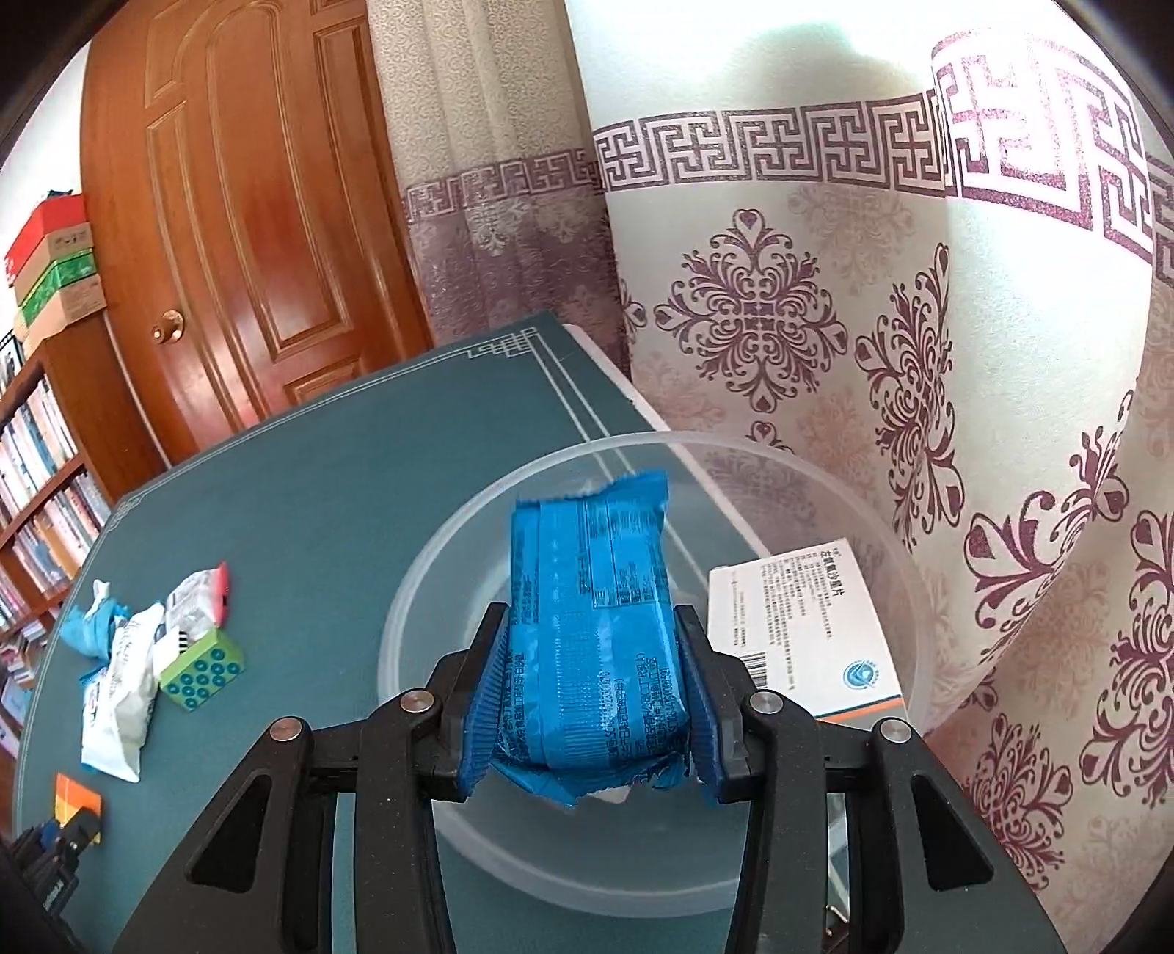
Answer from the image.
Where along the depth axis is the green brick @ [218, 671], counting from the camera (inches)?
7.3 inches

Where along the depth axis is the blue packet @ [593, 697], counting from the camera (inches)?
3.6 inches

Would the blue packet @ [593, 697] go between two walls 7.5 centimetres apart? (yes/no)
yes

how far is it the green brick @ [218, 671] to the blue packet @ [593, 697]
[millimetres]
249 millimetres

